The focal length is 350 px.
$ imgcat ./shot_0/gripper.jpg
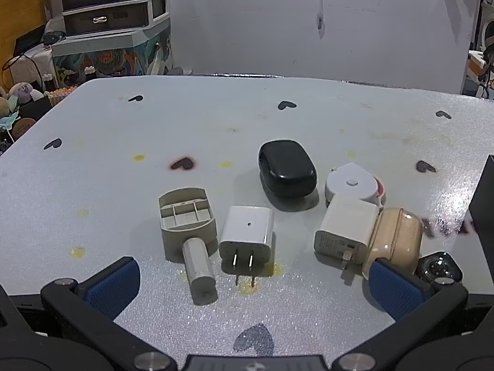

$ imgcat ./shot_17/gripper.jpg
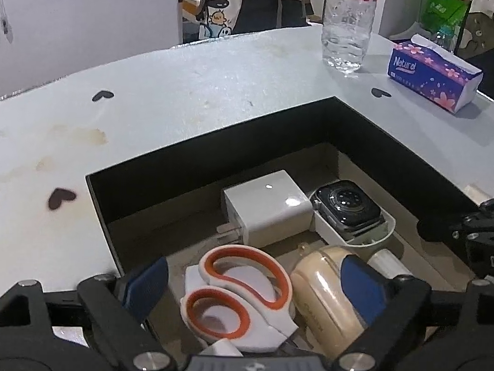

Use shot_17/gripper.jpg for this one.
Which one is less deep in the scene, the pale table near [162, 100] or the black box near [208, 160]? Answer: black box
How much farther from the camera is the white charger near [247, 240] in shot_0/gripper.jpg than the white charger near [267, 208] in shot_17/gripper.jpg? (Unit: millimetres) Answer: 39
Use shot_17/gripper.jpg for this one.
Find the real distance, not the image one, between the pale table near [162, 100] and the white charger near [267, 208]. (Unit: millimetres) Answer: 217
